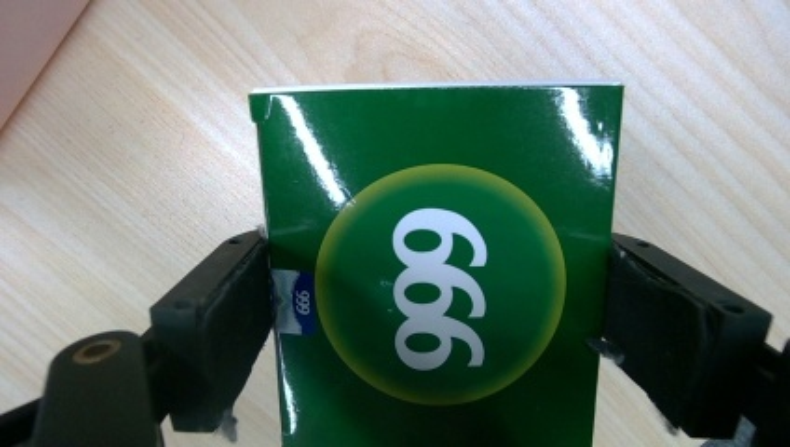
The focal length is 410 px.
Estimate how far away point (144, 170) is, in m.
0.162
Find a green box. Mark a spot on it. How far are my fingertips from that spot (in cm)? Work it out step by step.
Where the fingertips would meet: at (426, 254), depth: about 11.2 cm
Green box: at (440, 183), depth: about 8.2 cm
Ahead = object depth - fingertip depth = 8.2 - 11.2 = -3.0 cm
Right of the fingertips: about 0.0 cm
Down from the fingertips: about -1.7 cm
Distance = sqrt(ahead^2 + right^2 + down^2) = sqrt((-3.0)^2 + 0.0^2 + (-1.7)^2) = 3.4 cm
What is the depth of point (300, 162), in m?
0.082
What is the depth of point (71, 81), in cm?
15.5
